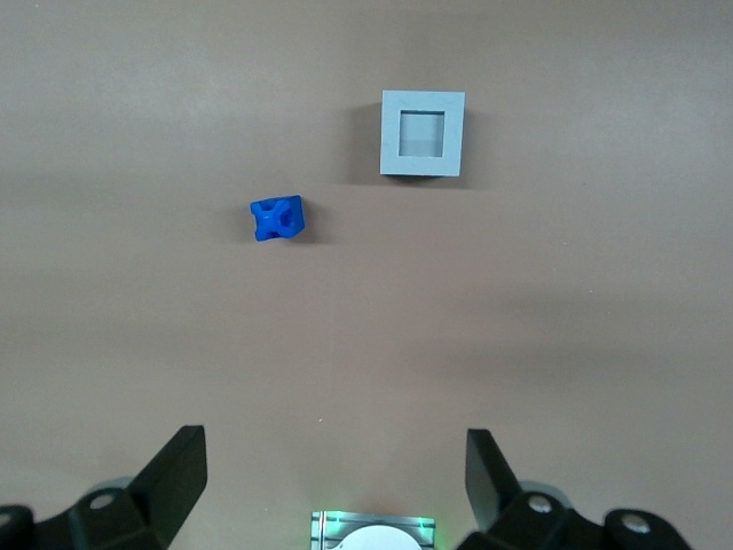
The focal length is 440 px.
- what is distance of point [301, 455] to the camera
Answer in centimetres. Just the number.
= 67.5
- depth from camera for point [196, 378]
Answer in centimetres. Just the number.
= 64.8
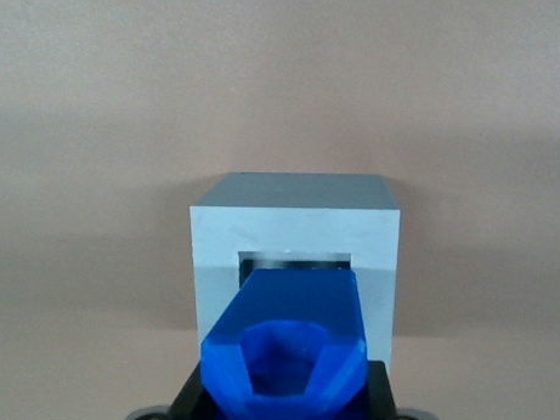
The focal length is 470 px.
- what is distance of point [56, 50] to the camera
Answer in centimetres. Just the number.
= 27.0
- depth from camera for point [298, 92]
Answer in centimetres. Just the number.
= 26.3
